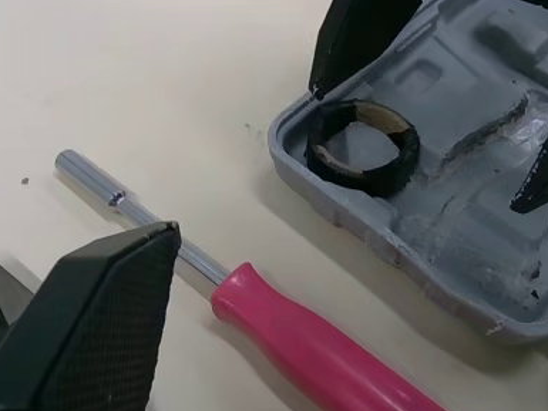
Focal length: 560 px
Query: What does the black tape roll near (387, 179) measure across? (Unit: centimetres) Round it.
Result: About 4 cm.
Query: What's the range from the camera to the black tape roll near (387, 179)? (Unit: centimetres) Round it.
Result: About 20 cm.
